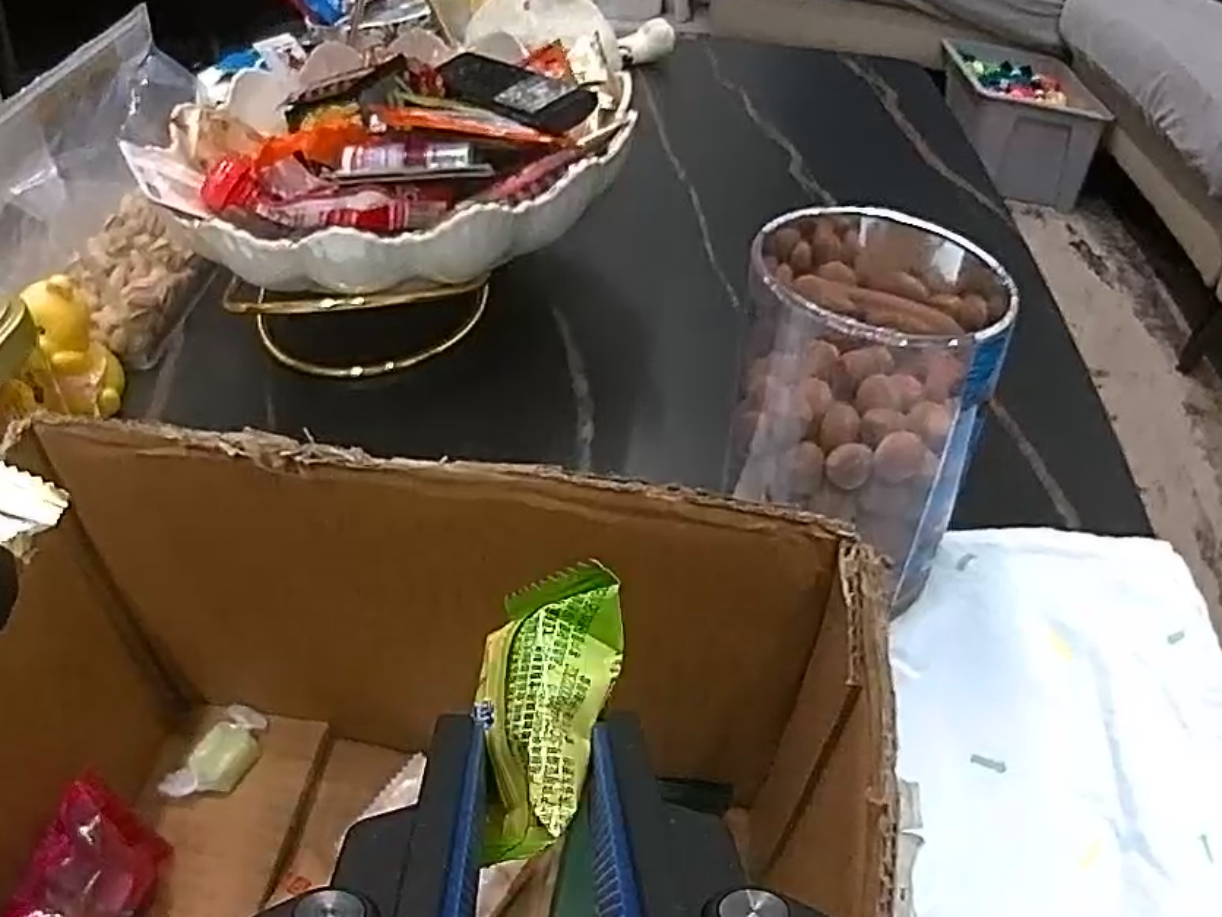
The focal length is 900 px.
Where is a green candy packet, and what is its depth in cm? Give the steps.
Pixel: (550, 669)
Edge pixels: (512, 858), (570, 569)
Apparent size = sqrt((570 - 512)^2 + (858 - 569)^2) = 295 px
Actual size: about 4.1 cm
Distance = focal length * actual size / apparent size = 900 * 4.1 / 295 = 12.5 cm
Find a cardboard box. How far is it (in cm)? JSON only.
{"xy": [331, 590], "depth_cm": 25.0}
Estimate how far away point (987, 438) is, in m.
0.43
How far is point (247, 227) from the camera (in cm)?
40.8
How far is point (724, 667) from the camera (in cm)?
23.4
